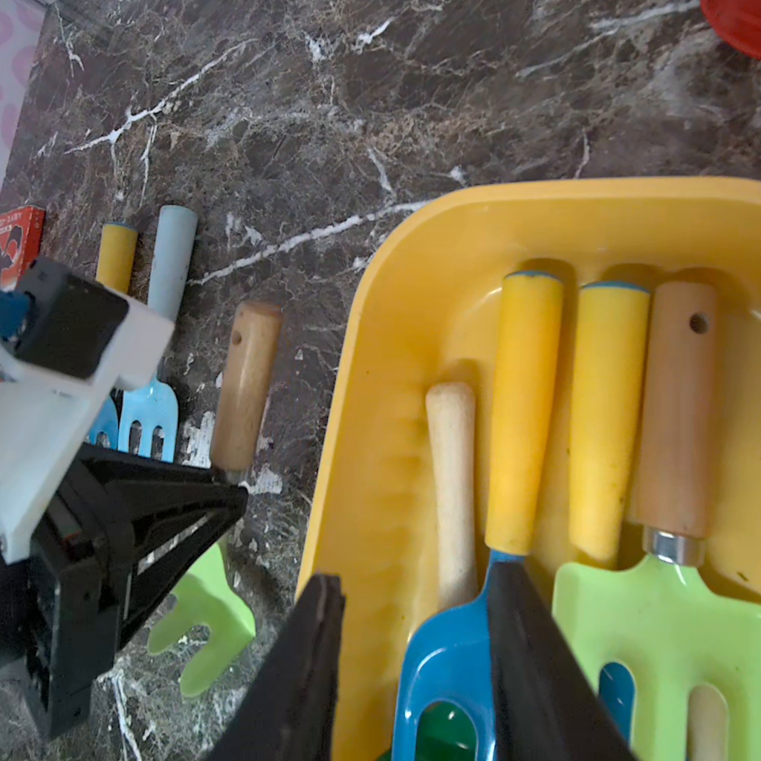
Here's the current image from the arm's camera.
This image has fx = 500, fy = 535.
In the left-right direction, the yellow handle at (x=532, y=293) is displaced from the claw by 47 millimeters right.
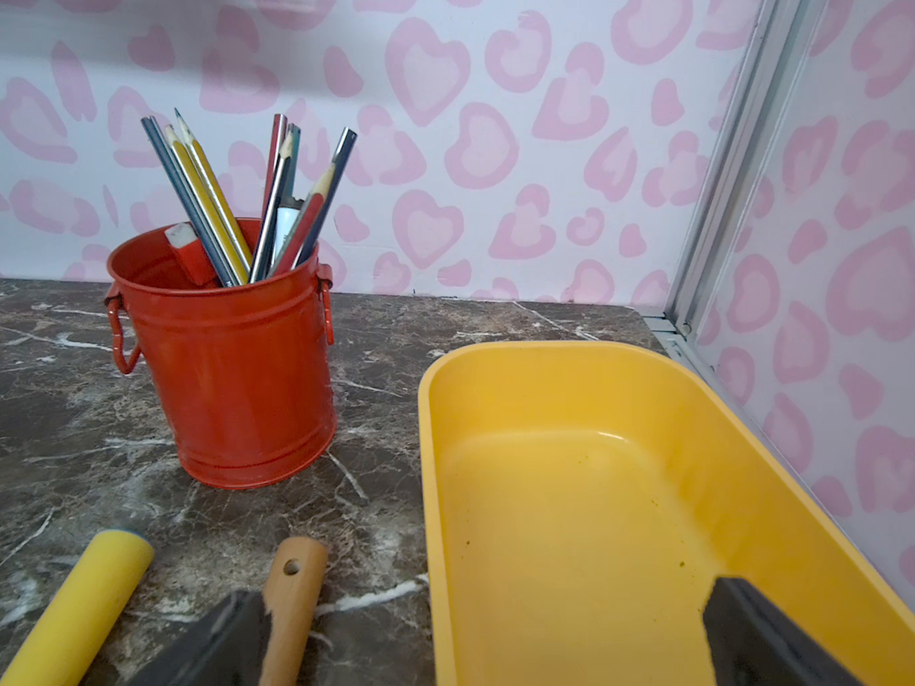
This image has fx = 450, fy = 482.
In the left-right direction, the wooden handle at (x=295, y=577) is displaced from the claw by 81 millimeters left.
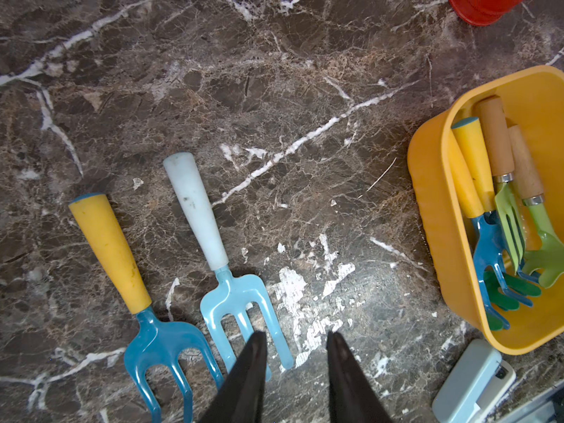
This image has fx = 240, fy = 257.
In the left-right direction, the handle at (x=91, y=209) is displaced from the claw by 165 millimeters left.
